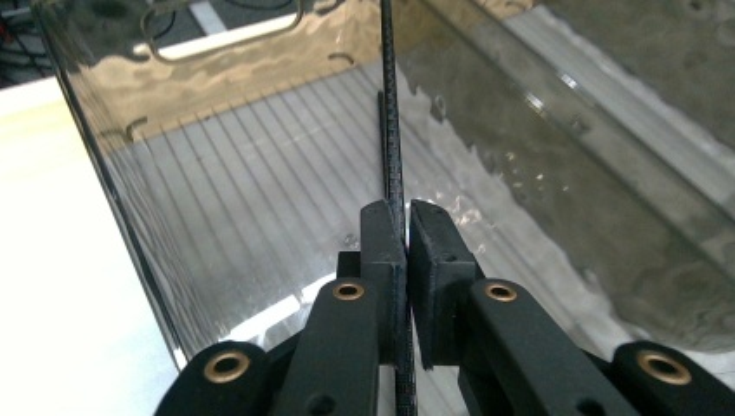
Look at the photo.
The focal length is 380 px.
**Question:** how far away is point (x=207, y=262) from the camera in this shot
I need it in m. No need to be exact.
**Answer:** 0.18

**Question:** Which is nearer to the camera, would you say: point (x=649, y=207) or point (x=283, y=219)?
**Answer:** point (x=649, y=207)

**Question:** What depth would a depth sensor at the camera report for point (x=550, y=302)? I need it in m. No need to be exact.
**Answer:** 0.19

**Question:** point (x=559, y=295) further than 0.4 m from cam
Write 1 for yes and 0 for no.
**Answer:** 0

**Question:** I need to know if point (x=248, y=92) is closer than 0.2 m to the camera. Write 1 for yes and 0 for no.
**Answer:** 0

